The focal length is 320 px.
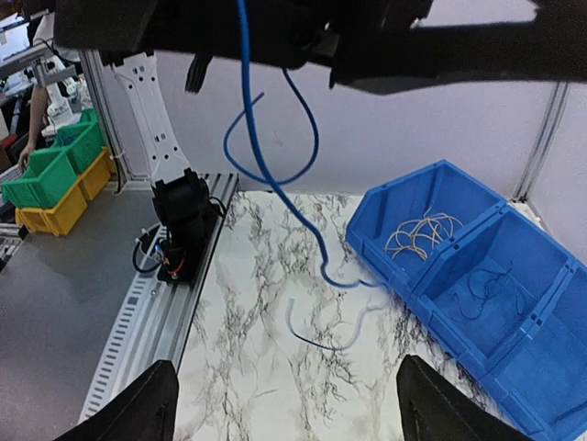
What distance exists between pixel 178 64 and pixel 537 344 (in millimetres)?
827

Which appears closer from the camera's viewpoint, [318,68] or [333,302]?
[333,302]

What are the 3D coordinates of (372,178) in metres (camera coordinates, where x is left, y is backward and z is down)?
(-0.199, -0.704, -0.090)

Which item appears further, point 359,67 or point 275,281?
point 275,281

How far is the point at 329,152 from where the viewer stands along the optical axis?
26.54 inches

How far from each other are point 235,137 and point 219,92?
109mm

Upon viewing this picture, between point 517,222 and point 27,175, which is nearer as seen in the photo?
point 517,222

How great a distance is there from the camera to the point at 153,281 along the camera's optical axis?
49.7 cm

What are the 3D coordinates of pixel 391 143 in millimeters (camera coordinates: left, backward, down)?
(-226, -644, -160)

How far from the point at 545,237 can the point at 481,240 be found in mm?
117

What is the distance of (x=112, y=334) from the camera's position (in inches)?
16.39

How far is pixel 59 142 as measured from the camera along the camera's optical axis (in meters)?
0.64

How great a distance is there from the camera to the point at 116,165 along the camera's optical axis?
0.70 meters

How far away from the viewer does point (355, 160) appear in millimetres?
681

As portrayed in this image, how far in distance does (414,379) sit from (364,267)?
437mm

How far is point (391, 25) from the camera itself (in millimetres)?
70

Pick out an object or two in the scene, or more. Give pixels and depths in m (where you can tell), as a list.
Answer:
- thin blue cable (303, 220)
- bin (514, 367): 0.339 m

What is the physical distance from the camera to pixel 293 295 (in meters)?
0.47
